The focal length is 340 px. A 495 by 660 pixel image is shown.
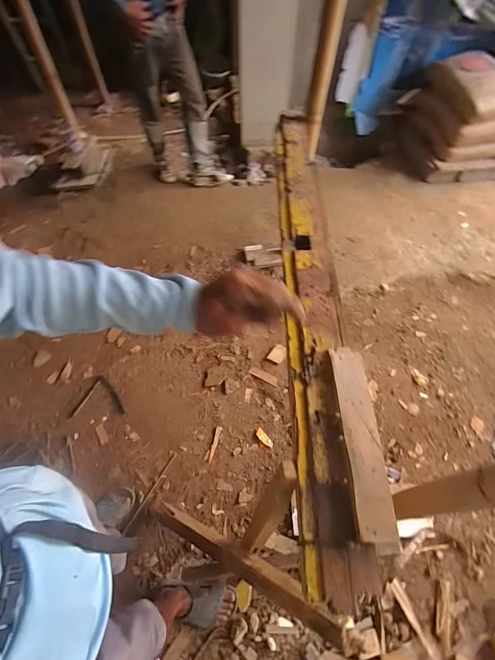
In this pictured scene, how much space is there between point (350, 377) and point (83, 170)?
2430mm

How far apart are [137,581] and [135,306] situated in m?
1.159

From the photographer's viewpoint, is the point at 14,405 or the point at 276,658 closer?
the point at 276,658

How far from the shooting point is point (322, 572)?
1.636ft

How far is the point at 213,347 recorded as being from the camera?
1577 millimetres

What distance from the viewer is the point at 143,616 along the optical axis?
67.6 cm

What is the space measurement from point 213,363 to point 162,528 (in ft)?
2.203

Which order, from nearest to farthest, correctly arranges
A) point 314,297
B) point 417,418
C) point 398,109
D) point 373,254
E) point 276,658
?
1. point 314,297
2. point 276,658
3. point 417,418
4. point 373,254
5. point 398,109

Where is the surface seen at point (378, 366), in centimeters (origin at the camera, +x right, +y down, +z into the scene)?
(60.3, 17.0, 155.2)

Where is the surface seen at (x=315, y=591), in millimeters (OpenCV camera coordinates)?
(99, 380, 489)

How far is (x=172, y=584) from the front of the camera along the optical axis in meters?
1.094

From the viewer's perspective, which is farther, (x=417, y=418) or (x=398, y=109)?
(x=398, y=109)

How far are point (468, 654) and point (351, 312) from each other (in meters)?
1.238

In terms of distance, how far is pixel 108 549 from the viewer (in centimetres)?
52.6

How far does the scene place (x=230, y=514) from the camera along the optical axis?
4.065 ft

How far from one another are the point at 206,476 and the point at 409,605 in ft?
2.549

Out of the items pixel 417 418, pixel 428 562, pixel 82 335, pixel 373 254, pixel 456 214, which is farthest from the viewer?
pixel 456 214

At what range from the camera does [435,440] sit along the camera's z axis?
4.491ft

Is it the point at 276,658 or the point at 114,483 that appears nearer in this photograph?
the point at 276,658

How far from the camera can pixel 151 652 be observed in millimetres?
634

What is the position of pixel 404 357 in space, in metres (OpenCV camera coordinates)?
(0.746, 0.131, 1.599)

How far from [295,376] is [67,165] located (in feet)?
7.920

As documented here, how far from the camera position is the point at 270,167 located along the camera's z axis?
243.5 centimetres
